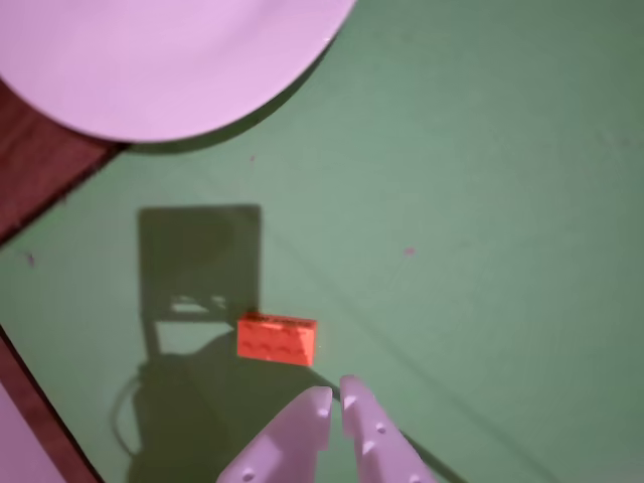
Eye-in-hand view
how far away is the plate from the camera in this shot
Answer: Roughly 155 mm.
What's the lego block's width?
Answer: I'd put it at 20 mm.
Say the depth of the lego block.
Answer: The depth is 155 mm.
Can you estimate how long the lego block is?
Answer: My estimate is 36 mm.
